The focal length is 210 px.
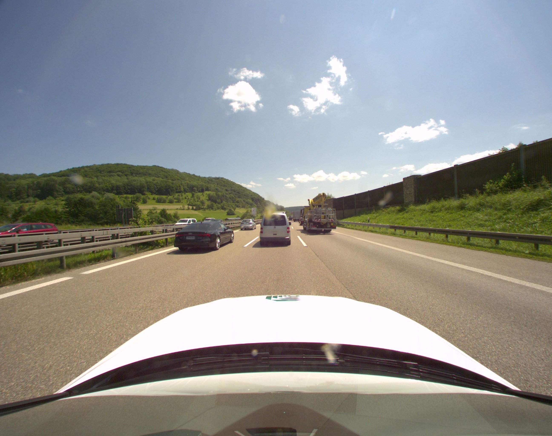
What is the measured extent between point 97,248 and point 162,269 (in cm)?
357

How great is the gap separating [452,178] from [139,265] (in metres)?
24.2

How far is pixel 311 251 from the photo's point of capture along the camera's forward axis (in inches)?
365

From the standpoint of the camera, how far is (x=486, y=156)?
51.4 feet

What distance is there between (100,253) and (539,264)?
51.9 feet

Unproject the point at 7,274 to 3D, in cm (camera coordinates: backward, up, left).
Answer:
(-567, -156, 747)

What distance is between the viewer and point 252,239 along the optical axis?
1500cm

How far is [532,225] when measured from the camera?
1017cm

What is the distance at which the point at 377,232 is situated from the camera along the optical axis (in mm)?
18476

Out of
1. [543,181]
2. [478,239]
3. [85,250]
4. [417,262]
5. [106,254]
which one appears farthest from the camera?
[543,181]

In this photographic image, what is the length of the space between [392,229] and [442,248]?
852cm

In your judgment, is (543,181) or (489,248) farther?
(543,181)

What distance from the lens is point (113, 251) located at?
9.03 m

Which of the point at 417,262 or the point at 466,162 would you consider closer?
the point at 417,262

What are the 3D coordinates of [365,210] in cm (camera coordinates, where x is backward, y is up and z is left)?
(-3506, 112, -1456)

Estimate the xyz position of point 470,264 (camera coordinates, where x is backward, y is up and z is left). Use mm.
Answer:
(-6257, -1417, -5772)

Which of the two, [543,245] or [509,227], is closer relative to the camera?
[543,245]

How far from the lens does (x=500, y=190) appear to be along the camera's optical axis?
13.7 metres

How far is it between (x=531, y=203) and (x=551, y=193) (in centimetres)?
83

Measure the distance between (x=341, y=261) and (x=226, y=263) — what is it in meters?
3.95

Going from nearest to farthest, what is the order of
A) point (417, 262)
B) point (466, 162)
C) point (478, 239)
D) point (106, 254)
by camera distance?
point (417, 262), point (106, 254), point (478, 239), point (466, 162)

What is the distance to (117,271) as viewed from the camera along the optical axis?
6169 mm

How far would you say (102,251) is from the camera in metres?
9.81
